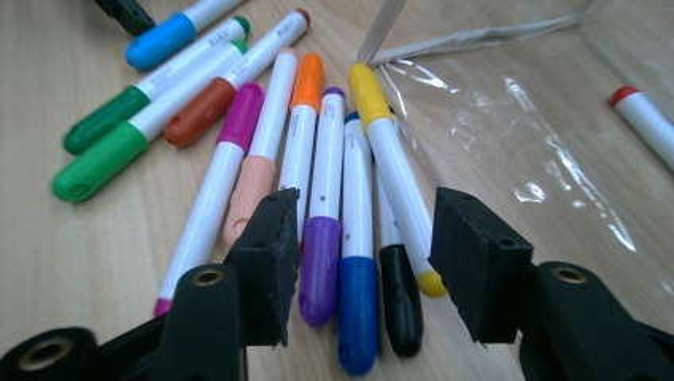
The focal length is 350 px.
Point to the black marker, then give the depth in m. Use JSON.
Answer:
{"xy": [398, 292], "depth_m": 0.148}

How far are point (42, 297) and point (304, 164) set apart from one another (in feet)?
0.42

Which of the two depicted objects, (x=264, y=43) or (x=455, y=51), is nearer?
(x=264, y=43)

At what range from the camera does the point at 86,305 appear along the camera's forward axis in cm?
14.8

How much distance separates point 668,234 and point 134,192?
0.29 metres

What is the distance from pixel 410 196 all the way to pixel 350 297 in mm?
53

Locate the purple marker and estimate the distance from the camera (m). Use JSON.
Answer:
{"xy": [325, 227], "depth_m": 0.160}

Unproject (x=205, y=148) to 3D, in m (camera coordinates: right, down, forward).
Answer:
(-0.073, -0.024, 0.193)

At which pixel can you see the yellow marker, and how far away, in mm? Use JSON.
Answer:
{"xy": [393, 169], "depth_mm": 165}

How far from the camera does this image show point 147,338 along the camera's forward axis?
64 millimetres

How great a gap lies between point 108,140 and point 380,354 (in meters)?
0.17

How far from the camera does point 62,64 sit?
0.21 meters

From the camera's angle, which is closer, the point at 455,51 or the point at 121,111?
the point at 121,111

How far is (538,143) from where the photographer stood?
0.22m

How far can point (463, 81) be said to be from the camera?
24.0 cm

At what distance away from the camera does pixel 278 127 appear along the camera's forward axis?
0.19 metres

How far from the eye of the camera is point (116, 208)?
6.71 inches

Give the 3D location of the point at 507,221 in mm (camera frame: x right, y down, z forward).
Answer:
(94, 17, 189)

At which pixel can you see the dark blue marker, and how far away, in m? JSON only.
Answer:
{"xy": [358, 262], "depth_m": 0.153}

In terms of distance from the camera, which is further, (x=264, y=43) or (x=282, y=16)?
(x=282, y=16)

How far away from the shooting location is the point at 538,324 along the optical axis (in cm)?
6.8
